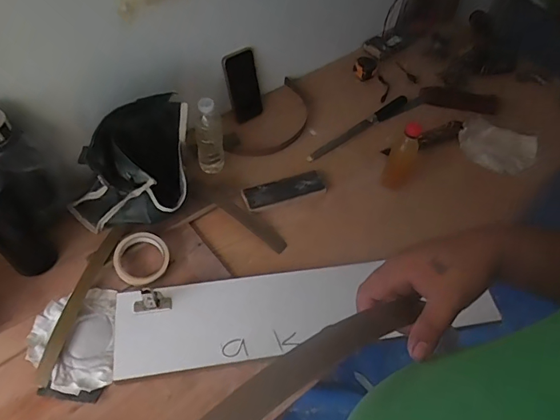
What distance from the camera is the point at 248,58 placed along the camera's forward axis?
38.90 inches

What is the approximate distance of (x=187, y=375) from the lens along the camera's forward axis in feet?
2.367

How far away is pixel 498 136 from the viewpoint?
1.045m

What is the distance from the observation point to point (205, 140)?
3.007 ft

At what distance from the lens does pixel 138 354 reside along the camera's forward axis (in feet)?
2.394

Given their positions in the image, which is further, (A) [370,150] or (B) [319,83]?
(B) [319,83]

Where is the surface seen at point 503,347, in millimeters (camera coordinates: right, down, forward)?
(143, 89, 286)

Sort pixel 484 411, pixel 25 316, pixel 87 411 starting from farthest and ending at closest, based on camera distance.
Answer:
1. pixel 25 316
2. pixel 87 411
3. pixel 484 411

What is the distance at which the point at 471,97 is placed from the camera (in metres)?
1.143

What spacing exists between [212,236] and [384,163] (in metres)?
0.431

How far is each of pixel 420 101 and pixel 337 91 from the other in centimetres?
21.4

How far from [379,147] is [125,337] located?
672mm

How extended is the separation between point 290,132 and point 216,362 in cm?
59.8

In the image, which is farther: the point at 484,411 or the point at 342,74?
the point at 342,74

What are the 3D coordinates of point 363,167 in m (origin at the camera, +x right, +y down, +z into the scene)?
(0.189, -0.097, 1.008)

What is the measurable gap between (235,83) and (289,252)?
0.418m

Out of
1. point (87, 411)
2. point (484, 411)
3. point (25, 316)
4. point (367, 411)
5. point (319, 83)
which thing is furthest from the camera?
point (319, 83)

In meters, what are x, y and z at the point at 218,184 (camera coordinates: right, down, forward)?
(-0.141, -0.059, 1.023)

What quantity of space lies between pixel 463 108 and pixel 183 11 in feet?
2.385

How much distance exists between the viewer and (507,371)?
0.260m

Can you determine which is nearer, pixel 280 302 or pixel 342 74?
pixel 280 302

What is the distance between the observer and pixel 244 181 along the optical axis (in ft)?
3.359

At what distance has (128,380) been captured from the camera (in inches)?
27.93
